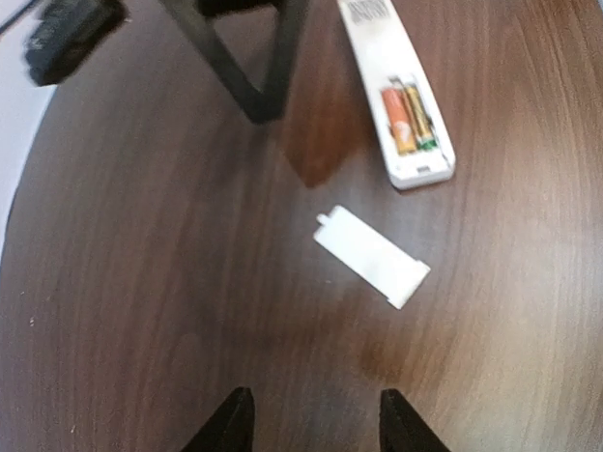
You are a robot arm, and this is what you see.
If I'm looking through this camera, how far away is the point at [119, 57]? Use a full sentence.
The point at [119, 57] appears at a camera distance of 12.8 in.
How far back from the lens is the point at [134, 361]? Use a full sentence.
From the viewpoint of this photo, the point at [134, 361] is 8.4 in away.
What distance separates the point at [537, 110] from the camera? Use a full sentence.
From the viewpoint of this photo, the point at [537, 110] is 6.1 in away.
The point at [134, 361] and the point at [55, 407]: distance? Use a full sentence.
The distance from the point at [134, 361] to the point at [55, 407] is 6.7 in.
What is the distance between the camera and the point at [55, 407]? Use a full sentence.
Looking through the camera, the point at [55, 407] is about 9.7 in away.
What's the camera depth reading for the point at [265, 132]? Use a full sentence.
The camera sees the point at [265, 132] at a depth of 8.4 in.
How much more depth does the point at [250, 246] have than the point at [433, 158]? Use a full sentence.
The point at [250, 246] sits deeper in the scene than the point at [433, 158], by 1.8 in.
